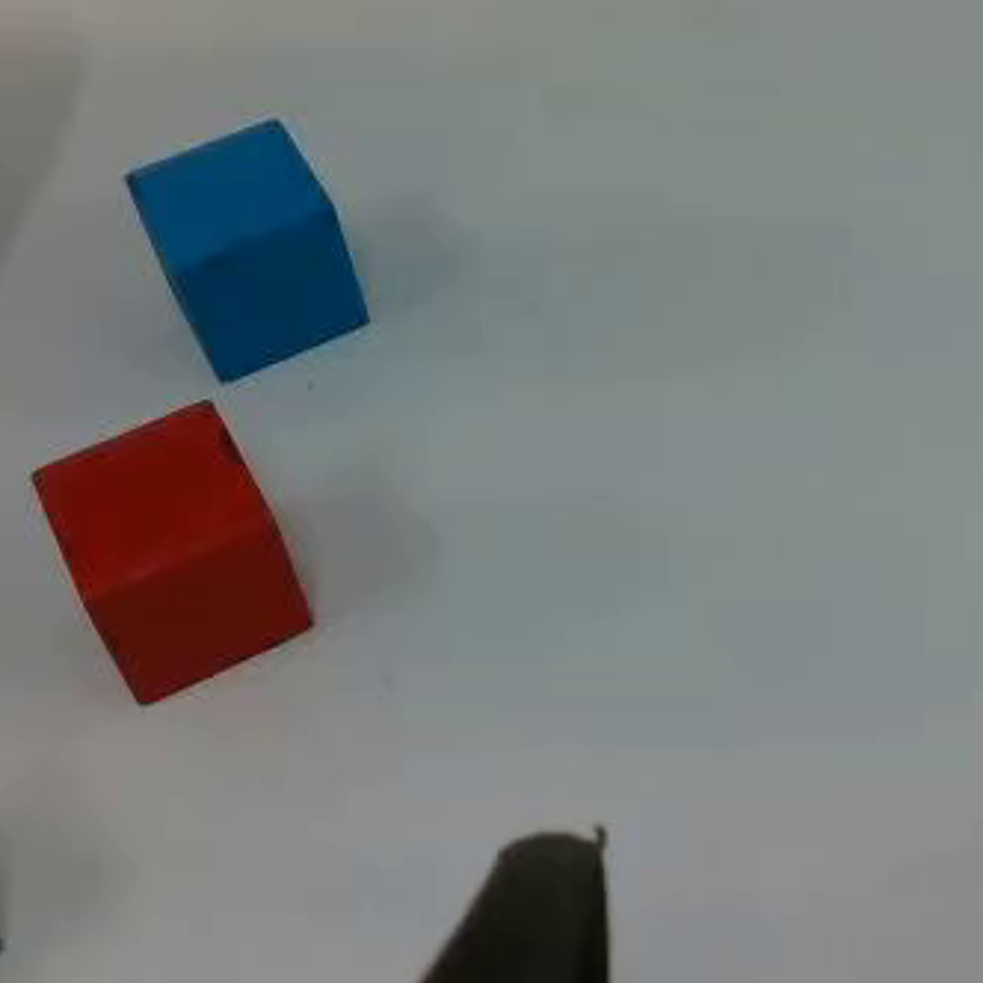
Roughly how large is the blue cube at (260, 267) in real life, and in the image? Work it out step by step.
Real size ~ 6.7 cm
Endpoints: (207, 142), (295, 350)
Size in pixels = sqrt((295 - 207)**2 + (350 - 142)**2) = 226 px
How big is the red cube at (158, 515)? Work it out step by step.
Real size ~ 6.7 cm
Endpoints: (121, 432), (226, 668)
Size in pixels = sqrt((226 - 121)**2 + (668 - 432)**2) = 258 px
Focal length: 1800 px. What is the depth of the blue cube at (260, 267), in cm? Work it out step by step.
Distance from the camera = focal length * real size / size in pixels = 1800 * 6.7 / 226 = 53.4 cm
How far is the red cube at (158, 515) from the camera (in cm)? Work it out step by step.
Distance from the camera = focal length * real size / size in pixels = 1800 * 6.7 / 258 = 46.7 cm
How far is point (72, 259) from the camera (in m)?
0.594
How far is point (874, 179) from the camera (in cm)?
59.1
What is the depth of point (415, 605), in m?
0.492
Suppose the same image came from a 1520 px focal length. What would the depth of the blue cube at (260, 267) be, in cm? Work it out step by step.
Distance from the camera = focal length * real size / size in pixels = 1520 * 6.7 / 226 = 45.1 cm
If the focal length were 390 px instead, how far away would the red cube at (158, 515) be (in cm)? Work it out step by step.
Distance from the camera = focal length * real size / size in pixels = 390 * 6.7 / 258 = 10.1 cm
